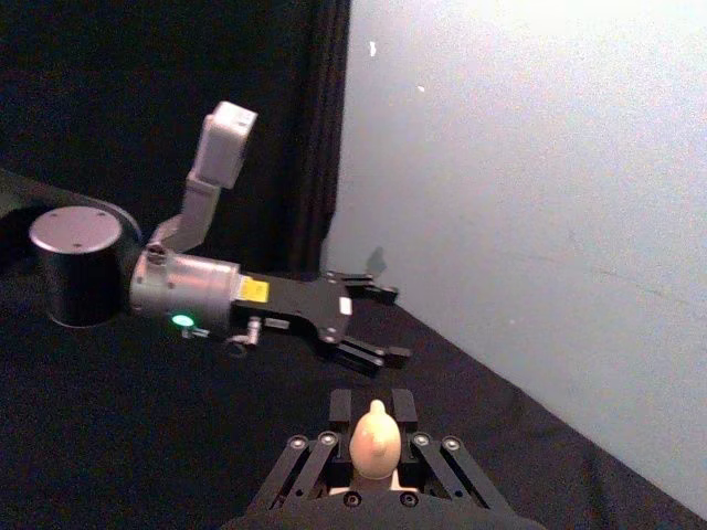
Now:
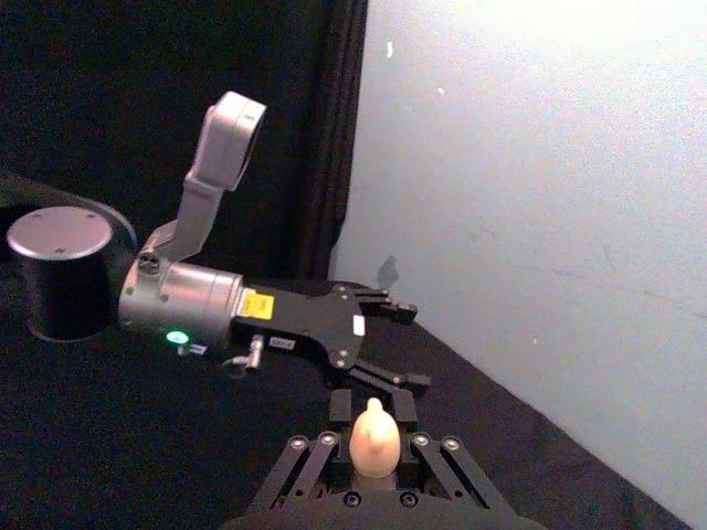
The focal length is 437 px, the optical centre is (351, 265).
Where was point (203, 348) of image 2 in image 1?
[206, 331]
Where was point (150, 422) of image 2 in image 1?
[157, 401]
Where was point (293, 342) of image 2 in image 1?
[287, 322]
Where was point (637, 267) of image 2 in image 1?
[600, 250]
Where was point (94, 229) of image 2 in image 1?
[105, 225]
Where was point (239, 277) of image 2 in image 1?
[236, 266]
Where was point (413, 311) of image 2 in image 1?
[394, 293]
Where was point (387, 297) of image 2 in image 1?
[371, 281]
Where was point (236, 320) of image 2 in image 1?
[235, 304]
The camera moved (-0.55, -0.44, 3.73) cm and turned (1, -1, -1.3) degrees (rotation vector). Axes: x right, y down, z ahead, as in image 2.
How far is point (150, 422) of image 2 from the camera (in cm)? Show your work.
Match in image 1: (157, 401)
Lens distortion: small
Without the rotation = (157, 401) rotated by (-1, 1, 1.3) degrees = (162, 404)
Parallax in y = 404 - 422 = -18 px
Pixels from centre = 404 - 265 = 139 px
Depth = (focal length * move down - pixels from centre * move ahead) / parallax = (437 * (-0.44) - 139 * 3.73) / (-18) = (-192.28 - 518.47) / (-18) = -710.75 / (-18) = 39.5 cm
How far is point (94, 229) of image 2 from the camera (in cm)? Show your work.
Match in image 1: (105, 225)
Lens distortion: small
Without the rotation = (105, 225) rotated by (-1, 1, 1.3) degrees = (116, 228)
Parallax in x = 116 - 94 = 22 px
Pixels from centre = 116 - 351 = -235 px
Depth = (focal length * move right - pixels from centre * move ahead) / parallax = (437 * (-0.55) - (-235) * 3.73) / 22 = (-240.35 - (-876.55)) / 22 = 636.2 / 22 = 28.9 cm
